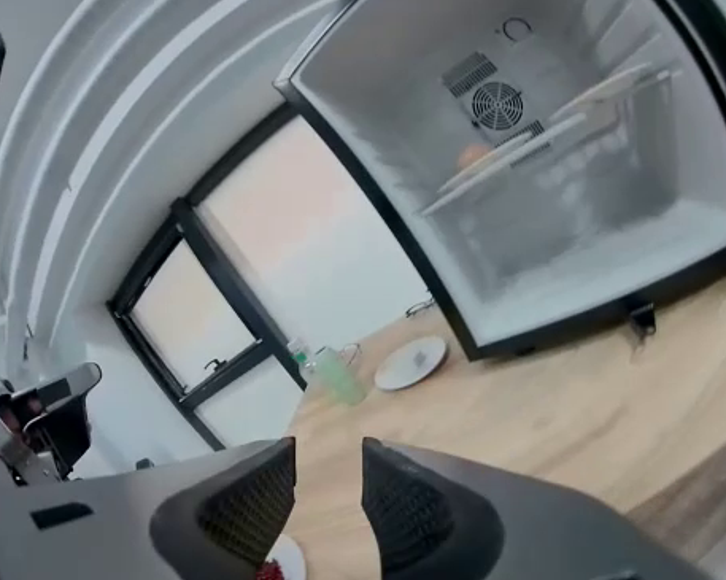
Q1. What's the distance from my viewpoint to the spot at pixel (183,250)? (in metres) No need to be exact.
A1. From the viewpoint of this photo, the spot at pixel (183,250) is 1.06 m away.

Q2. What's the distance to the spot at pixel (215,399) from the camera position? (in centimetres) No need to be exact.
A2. The camera is separated from the spot at pixel (215,399) by 118 cm.

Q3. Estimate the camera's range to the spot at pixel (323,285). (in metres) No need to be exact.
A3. The spot at pixel (323,285) lies at roughly 1.10 m from the camera.

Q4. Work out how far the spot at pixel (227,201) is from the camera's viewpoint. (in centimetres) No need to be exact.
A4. From where the picture was taken, the spot at pixel (227,201) is about 106 cm away.

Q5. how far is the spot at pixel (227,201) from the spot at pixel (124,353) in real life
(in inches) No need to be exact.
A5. The 3D distance between the spot at pixel (124,353) and the spot at pixel (227,201) comes to 45 in.

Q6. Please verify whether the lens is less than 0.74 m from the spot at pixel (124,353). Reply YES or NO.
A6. NO

